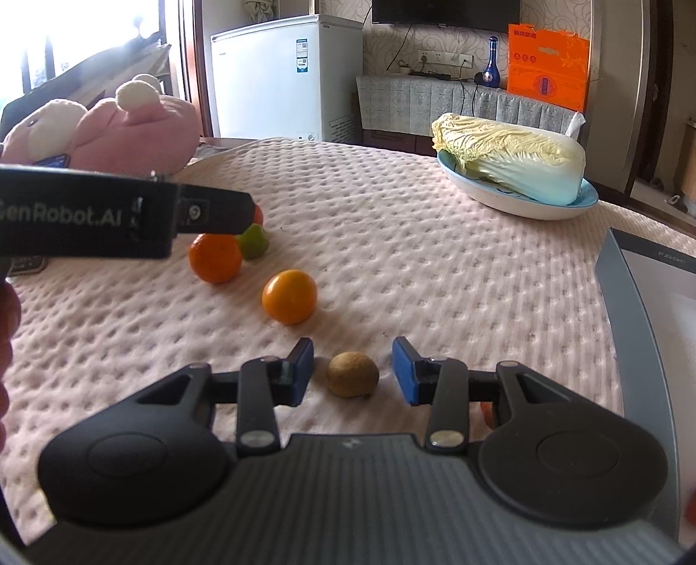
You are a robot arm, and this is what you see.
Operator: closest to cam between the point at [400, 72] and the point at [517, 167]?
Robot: The point at [517, 167].
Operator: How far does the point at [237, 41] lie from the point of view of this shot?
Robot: 5.0 feet.
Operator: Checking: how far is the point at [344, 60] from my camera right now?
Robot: 5.3 feet.
